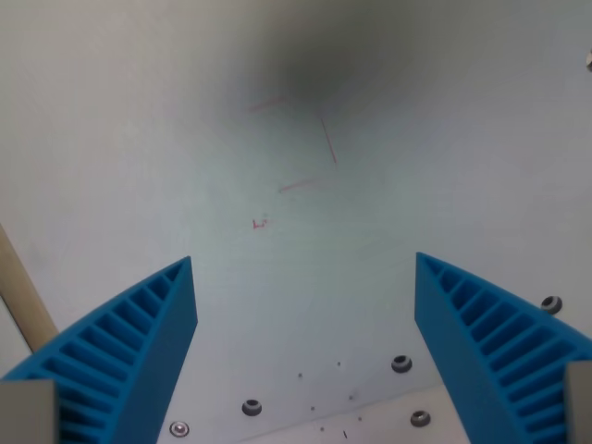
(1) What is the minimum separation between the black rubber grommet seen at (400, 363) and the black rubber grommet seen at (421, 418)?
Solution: 42 millimeters
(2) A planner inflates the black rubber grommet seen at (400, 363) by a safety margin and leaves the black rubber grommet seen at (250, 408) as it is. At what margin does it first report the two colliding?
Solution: 119 millimeters
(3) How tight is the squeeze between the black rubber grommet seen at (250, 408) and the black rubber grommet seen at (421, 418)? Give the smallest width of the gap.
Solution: 134 millimeters
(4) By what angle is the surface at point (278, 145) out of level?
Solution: 0°
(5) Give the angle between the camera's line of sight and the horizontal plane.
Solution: 72°
